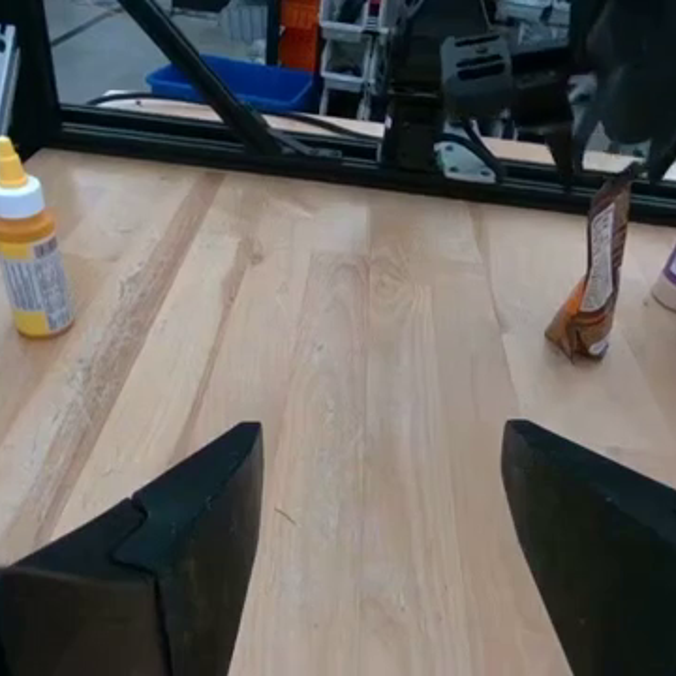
the orange-yellow squeeze bottle located at (x=21, y=218) relative to the jaws, all three axes please
Measure in cm. 17.4 to the left, 0.4 up and 23.4 forward
